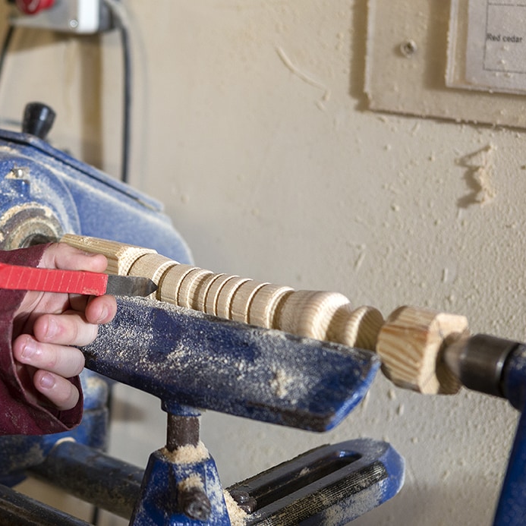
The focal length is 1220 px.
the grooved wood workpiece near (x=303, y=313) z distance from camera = 0.803 m
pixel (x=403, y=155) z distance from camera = 1.101 m
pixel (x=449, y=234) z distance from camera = 1.081 m
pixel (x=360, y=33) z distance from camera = 1.108 m
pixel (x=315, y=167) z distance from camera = 1.173 m
